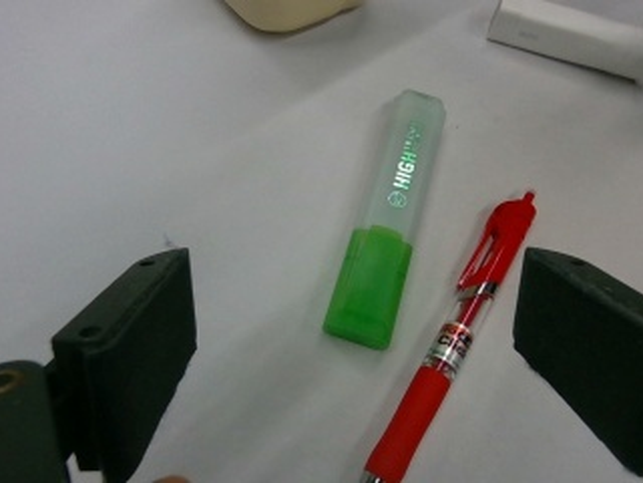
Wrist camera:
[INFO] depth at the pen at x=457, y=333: 15.2 cm
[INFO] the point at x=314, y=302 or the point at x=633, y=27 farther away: the point at x=633, y=27
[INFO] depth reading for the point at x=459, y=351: 15.0 cm
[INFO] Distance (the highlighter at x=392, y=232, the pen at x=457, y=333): 4.3 cm
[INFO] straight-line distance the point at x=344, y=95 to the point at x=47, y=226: 14.2 cm
